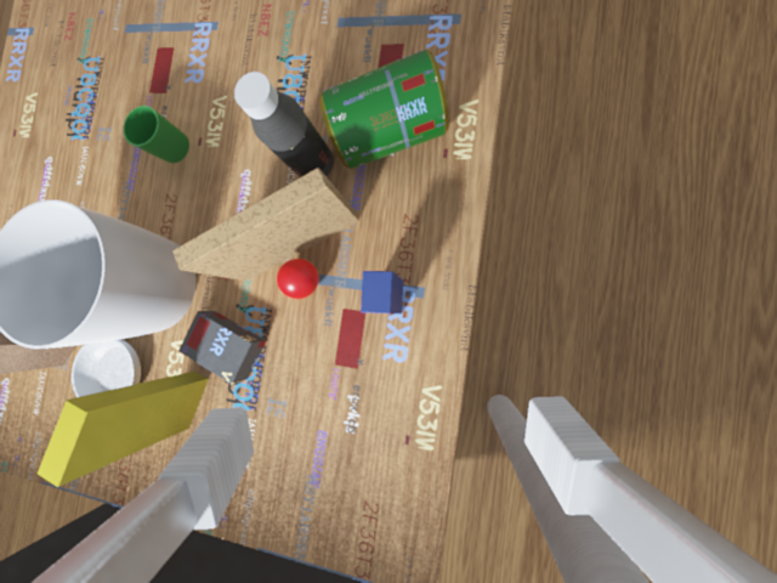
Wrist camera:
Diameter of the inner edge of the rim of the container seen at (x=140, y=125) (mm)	43
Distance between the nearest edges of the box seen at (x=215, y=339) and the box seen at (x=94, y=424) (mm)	23
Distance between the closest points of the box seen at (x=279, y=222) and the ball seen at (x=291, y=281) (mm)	12
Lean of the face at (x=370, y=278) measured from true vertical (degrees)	90
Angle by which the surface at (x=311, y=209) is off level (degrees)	90
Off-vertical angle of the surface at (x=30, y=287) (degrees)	2
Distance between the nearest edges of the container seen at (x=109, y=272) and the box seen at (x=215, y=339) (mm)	30
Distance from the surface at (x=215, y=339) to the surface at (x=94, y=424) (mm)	113
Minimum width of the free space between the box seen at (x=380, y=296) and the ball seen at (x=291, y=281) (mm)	62
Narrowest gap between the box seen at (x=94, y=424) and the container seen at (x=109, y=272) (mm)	53
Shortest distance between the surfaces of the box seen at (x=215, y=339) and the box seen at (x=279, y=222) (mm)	49
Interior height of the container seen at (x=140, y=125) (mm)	42
